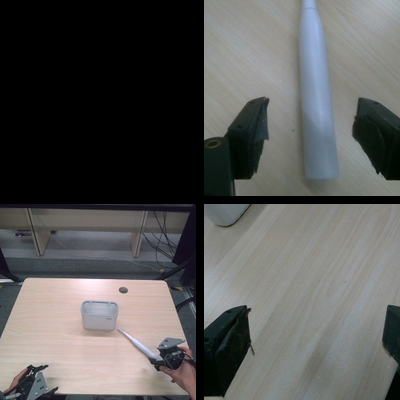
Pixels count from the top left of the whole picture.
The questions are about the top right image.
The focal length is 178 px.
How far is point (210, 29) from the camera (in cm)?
17.3
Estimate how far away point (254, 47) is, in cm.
17.3
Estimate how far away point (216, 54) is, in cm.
16.7
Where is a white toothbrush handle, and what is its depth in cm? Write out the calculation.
Position in the image: (316, 98)
Edges: (300, 90), (329, 88)
Apparent span = √((329 - 300)² + (90 - 88)²) = 29 px
Actual span ≈ 2.4 cm
Distance from the camera = focal length × actual span / apparent span = 178 × 2.4 / 29 = 14.7 cm
